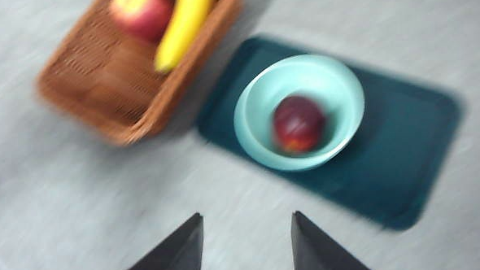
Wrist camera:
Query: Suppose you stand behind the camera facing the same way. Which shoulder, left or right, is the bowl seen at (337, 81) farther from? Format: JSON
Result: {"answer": "left"}
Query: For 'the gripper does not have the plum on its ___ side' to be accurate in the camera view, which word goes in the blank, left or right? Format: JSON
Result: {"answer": "left"}
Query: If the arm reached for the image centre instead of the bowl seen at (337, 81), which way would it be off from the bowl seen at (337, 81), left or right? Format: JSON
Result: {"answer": "left"}
